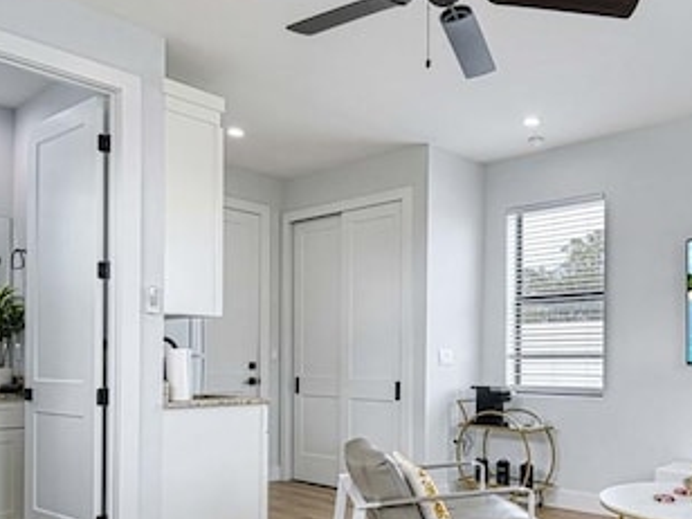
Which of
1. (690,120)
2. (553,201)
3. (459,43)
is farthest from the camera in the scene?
(553,201)

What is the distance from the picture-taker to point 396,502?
2719 millimetres

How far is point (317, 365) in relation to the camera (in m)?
6.12

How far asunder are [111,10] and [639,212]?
3.45m

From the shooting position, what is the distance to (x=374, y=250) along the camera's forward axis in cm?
564

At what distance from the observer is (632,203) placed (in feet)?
15.2

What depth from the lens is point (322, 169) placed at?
6.24 m

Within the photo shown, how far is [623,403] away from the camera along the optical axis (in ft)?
14.6

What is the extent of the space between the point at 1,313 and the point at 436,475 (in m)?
3.24

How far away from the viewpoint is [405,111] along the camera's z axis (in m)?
4.59

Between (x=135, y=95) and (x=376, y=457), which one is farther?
(x=135, y=95)

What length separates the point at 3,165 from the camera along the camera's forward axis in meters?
5.05

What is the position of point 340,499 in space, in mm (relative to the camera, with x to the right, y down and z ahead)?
(-17, 1120, 3027)

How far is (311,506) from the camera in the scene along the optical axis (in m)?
5.07

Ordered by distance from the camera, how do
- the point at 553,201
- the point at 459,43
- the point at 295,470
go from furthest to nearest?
1. the point at 295,470
2. the point at 553,201
3. the point at 459,43

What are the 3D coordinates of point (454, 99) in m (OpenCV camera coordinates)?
(0.73, -1.02, 4.34)

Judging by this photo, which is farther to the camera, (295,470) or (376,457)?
(295,470)

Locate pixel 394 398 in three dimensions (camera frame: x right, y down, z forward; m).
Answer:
(0.41, 1.14, 5.31)

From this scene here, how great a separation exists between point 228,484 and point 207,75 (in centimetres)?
240

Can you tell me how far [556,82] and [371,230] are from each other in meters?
2.21

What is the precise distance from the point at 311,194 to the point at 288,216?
13.5 inches

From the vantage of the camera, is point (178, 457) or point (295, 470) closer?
point (178, 457)

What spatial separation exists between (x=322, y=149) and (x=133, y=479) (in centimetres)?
307
